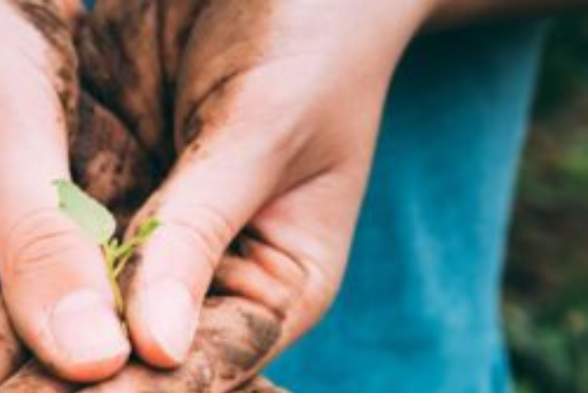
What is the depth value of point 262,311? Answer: Point 262,311 sits about 307 millimetres away.
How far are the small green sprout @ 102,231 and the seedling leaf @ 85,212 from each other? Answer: Straight line: 5 millimetres.
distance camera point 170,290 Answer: Somewhere near 294 millimetres.
